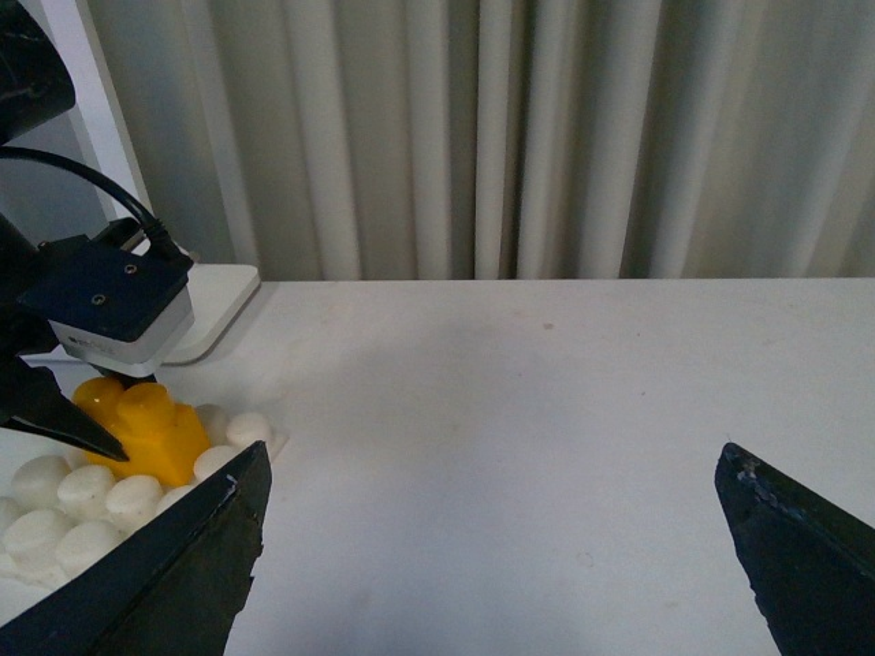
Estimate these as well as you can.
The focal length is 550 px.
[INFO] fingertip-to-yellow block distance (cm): 23.5
